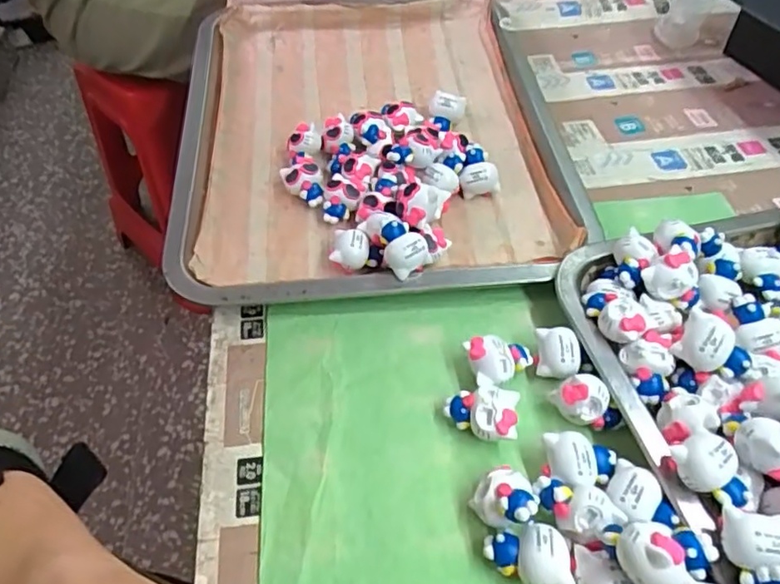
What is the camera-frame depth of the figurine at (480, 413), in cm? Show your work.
Edge pixels: (442, 413), (518, 413)
Real size parallel to the image plane ≈ 3.7 cm
Size in pixels = 518 − 442 = 76 px
Focal length ≈ 600 px
Depth = focal length × real size / size in pixels = 600 × 3.7 / 76 = 29.2 cm
